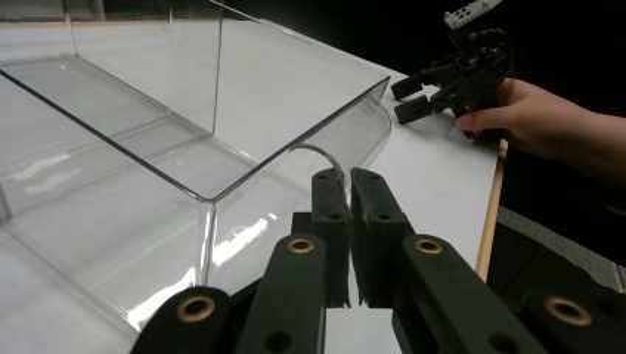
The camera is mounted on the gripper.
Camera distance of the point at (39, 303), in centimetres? 13.7 cm
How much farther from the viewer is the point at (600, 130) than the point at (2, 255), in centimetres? 18.6 cm
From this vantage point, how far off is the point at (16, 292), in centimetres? 13.8 cm
